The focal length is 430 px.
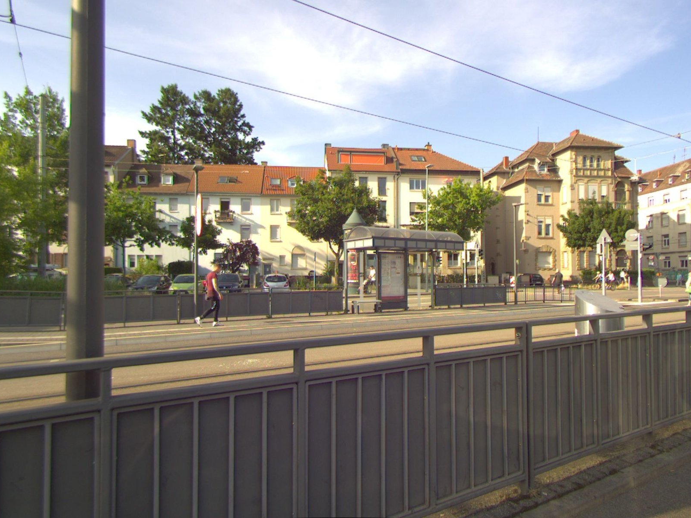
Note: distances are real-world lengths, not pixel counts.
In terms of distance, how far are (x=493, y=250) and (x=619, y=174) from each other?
16.6 meters

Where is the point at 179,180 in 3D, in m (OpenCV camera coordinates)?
(-18.80, -8.59, 48.30)

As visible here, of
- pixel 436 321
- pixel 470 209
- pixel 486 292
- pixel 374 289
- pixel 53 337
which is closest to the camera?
pixel 53 337

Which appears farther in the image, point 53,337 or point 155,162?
point 155,162

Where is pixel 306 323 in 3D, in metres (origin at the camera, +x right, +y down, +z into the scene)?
(-1.06, 1.68, 11.57)

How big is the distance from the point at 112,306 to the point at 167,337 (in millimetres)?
3191

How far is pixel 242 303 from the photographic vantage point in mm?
13585

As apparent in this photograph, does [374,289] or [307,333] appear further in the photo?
[374,289]

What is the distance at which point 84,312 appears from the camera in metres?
11.4

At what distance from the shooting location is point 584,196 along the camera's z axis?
42315 millimetres

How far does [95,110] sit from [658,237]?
277 ft

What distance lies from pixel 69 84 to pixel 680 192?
270ft

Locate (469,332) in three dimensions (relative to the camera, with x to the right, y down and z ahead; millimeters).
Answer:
(3069, 1751, 10508)

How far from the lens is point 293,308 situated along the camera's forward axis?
1446 cm

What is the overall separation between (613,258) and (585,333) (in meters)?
57.9

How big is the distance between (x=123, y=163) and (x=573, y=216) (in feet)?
161

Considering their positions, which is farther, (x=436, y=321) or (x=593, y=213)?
(x=593, y=213)

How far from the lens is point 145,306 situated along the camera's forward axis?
39.9ft

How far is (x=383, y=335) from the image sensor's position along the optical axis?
10.4m

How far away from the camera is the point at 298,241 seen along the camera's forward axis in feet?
159

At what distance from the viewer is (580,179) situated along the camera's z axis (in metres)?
50.3

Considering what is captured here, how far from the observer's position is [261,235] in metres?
48.0

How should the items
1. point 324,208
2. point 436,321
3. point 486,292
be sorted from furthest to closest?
point 324,208, point 486,292, point 436,321
